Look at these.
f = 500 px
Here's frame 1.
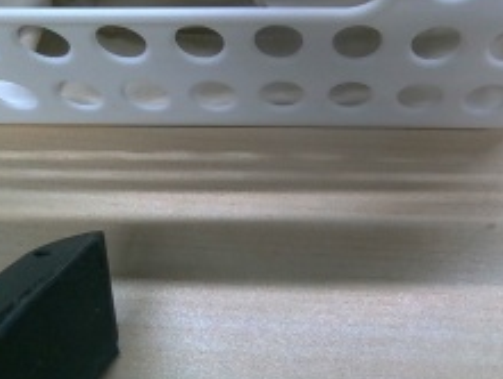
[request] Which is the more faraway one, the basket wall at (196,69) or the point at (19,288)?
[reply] The basket wall at (196,69) is farther.
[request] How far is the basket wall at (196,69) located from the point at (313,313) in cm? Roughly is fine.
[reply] The distance is about 5 centimetres.
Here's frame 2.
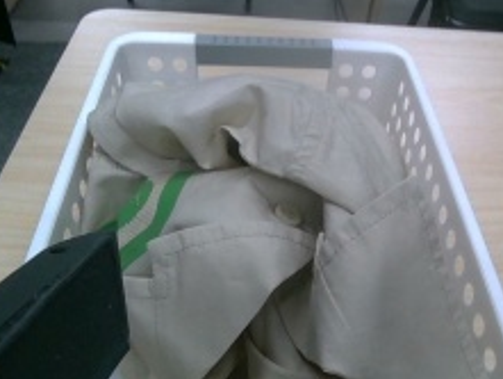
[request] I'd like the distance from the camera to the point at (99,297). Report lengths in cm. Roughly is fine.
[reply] The camera is 8 centimetres from the point at (99,297).
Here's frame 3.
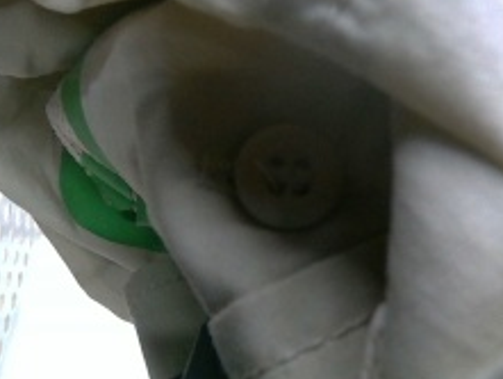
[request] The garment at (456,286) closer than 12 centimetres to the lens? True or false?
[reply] true
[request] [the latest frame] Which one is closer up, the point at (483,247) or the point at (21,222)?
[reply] The point at (483,247) is closer to the camera.
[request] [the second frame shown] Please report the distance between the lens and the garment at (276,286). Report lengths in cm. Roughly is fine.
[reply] Approximately 14 centimetres.
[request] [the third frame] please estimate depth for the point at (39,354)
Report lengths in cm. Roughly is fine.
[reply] Looks like 25 centimetres.
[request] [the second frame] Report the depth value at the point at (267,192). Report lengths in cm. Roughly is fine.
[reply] About 17 centimetres from the camera.
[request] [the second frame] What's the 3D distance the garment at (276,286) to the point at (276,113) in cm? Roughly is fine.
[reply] It's about 6 centimetres.
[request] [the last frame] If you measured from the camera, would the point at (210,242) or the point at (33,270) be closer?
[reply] The point at (210,242) is in front.
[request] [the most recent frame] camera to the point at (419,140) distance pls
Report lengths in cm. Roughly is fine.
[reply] About 6 centimetres.
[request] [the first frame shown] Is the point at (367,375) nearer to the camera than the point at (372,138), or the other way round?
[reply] Pretty sure it's the point at (367,375).
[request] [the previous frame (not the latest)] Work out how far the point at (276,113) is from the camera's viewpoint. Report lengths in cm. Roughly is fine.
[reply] It's 18 centimetres away.
